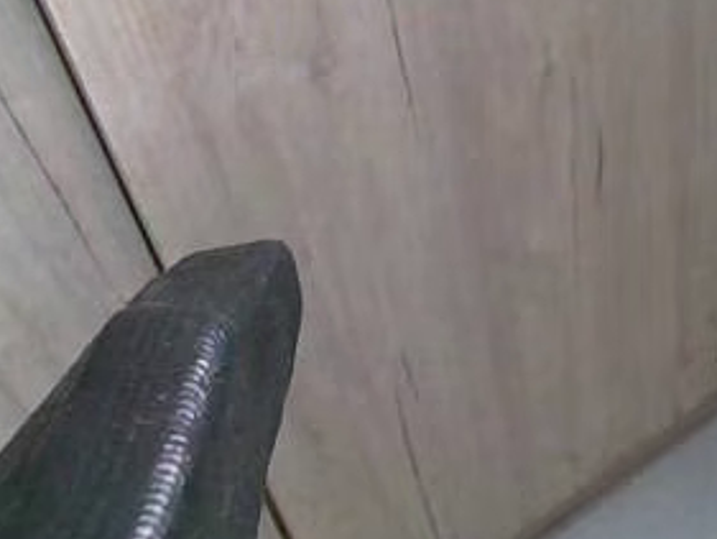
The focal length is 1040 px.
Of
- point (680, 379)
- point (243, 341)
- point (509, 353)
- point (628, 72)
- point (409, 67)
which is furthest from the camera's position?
point (680, 379)

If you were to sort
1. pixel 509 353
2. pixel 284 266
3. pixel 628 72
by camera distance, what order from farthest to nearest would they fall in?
pixel 509 353, pixel 628 72, pixel 284 266

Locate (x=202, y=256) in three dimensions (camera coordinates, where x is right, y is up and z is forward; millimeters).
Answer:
(-14, 1, 97)

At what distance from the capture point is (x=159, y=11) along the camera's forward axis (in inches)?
16.85

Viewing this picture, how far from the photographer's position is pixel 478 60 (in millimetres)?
532

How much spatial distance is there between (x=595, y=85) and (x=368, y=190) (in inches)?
6.06

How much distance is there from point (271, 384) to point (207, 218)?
419 millimetres

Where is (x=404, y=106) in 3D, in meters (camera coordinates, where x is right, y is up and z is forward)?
(0.023, 0.083, 0.526)

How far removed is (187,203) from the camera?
19.44 inches

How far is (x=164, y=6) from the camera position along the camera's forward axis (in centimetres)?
42.8

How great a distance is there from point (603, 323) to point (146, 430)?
711 millimetres

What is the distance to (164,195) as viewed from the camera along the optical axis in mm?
484

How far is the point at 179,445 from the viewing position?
0.220ft

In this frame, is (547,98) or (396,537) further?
(396,537)

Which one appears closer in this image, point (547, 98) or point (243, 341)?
point (243, 341)

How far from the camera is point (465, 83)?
1.765 feet

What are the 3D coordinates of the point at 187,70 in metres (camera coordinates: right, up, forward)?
(-0.074, 0.086, 0.451)

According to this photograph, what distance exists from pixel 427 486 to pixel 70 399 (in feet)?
2.327

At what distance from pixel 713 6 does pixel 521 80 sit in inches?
5.70

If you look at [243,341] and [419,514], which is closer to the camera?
[243,341]

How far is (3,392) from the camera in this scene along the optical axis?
0.507m

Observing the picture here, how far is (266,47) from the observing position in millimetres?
463

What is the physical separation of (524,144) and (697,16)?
135 millimetres
